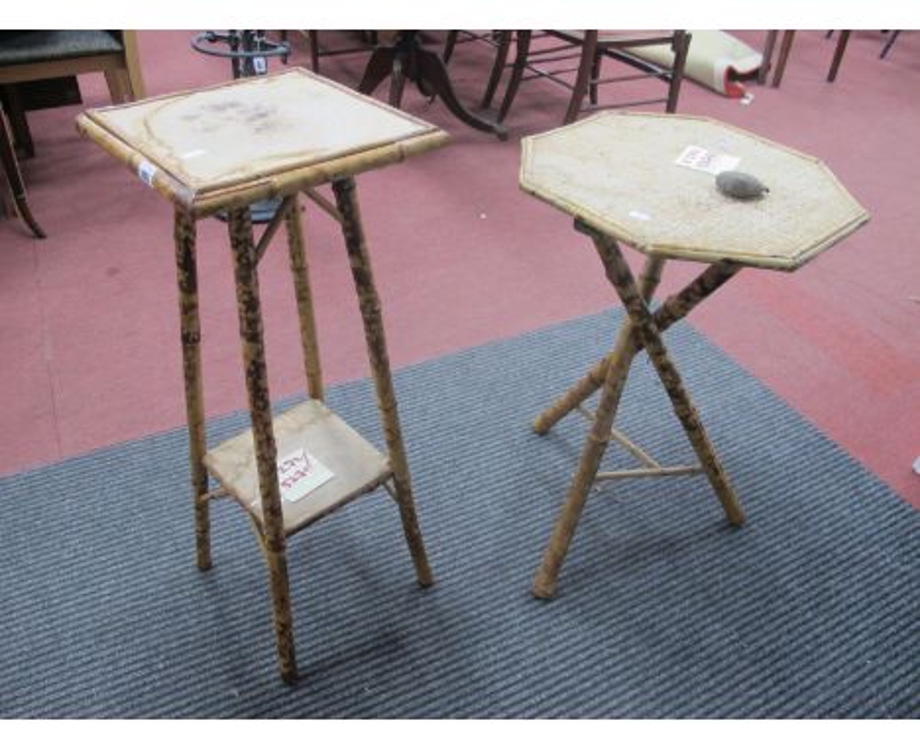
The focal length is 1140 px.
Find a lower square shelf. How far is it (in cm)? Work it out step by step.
Location: (315, 441)
Edge pixels: (209, 470), (388, 459)
Size in pixels = √((388 - 209)² + (470 - 459)²) = 179 px
Actual size ≈ 28.0 cm
Distance = focal length × actual size / size in pixels = 1140 × 28.0 / 179 = 178.3 cm
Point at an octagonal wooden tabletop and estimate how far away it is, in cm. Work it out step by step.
Location: (683, 187)
Edge pixels: (521, 156), (863, 223)
Size in pixels = √((863 - 521)² + (223 - 156)²) = 349 px
Actual size ≈ 51.9 cm
Distance = focal length × actual size / size in pixels = 1140 × 51.9 / 349 = 169.5 cm
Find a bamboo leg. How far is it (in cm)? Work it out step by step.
Location: (264, 433)
Edge pixels: (236, 209), (291, 681)
Size in pixels = √((291 - 236)² + (681 - 209)²) = 475 px
Actual size ≈ 62.7 cm
Distance = focal length × actual size / size in pixels = 1140 × 62.7 / 475 = 150.5 cm
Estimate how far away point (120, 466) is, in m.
2.126
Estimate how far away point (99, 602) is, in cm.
188.5
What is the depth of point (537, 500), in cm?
209.8
